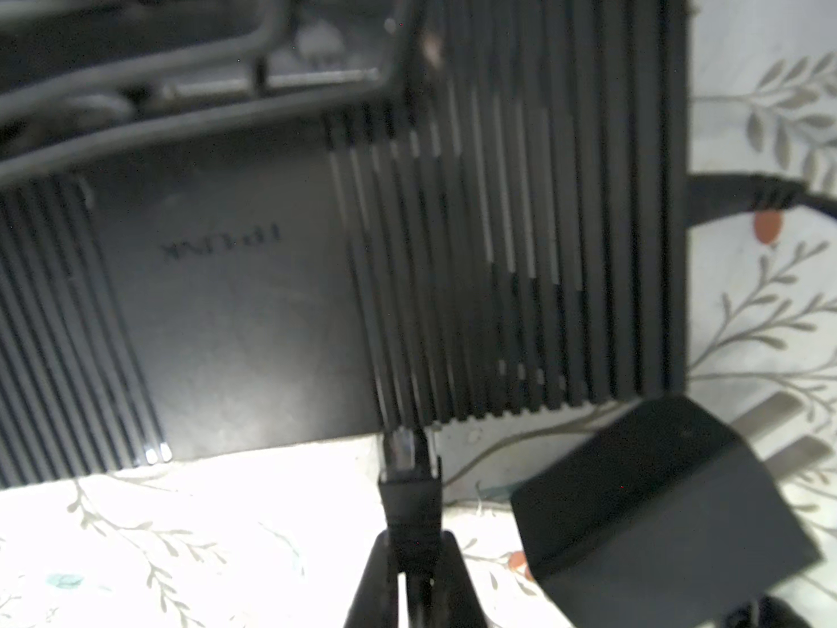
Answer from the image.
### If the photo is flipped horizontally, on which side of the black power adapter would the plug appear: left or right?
Right

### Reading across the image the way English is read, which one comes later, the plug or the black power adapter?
The black power adapter

